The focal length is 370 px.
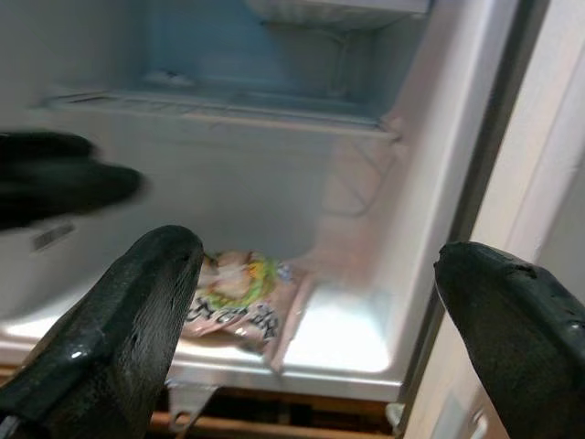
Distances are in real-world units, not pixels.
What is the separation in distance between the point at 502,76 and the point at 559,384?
20.3 centimetres

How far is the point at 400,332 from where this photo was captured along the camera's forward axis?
31.1cm

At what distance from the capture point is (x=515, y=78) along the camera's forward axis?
195mm

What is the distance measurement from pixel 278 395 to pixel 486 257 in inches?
11.60

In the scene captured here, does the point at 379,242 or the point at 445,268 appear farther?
the point at 379,242

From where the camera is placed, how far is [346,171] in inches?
17.82

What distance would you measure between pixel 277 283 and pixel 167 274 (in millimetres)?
292

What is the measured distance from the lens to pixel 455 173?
24.9 centimetres

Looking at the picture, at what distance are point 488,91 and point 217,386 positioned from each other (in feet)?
1.01

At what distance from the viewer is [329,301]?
40.6cm

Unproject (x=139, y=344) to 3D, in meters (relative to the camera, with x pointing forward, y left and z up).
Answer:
(0.064, 0.027, -0.022)

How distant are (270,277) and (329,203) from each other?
0.15 metres

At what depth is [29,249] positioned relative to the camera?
0.35m

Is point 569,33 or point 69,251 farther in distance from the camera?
point 69,251

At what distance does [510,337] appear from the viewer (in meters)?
0.07

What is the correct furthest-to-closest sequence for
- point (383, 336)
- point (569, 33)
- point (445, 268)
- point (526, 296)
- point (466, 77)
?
point (383, 336) → point (466, 77) → point (569, 33) → point (445, 268) → point (526, 296)

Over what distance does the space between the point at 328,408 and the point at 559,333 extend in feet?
1.02

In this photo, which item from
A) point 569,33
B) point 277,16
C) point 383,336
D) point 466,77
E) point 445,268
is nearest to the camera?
point 445,268

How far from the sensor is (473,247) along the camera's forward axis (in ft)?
0.29

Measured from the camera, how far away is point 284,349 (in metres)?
0.33

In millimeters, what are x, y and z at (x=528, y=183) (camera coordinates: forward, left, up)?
(153, -99, 14)

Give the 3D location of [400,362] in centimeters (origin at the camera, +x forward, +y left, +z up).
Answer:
(31.6, -9.4, -12.6)

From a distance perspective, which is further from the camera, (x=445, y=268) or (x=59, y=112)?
(x=59, y=112)
